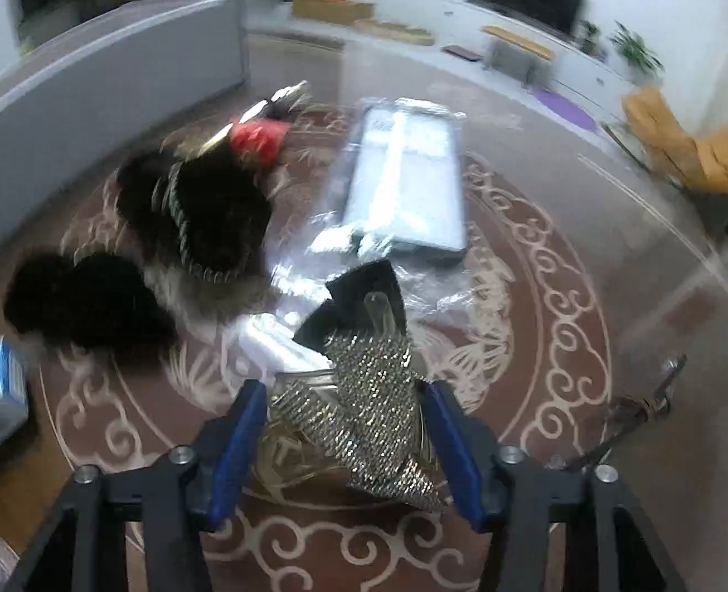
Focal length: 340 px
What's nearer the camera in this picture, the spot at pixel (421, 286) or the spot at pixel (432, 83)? The spot at pixel (421, 286)
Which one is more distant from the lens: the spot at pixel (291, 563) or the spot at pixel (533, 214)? The spot at pixel (533, 214)
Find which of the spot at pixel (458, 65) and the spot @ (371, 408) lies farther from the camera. The spot at pixel (458, 65)
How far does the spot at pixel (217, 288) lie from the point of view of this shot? 18.3 centimetres
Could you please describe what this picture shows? Two blue-and-black gripper fingers are positioned around a glittery item on a patterned brown surface, with dark fluffy items, something red and a plastic-wrapped item nearby, and a room in the background.
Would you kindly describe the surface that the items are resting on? They are on a shiny brown surface decorated with a pale pattern of swirls and flowers.
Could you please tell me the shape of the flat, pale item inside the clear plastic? It is rectangular.
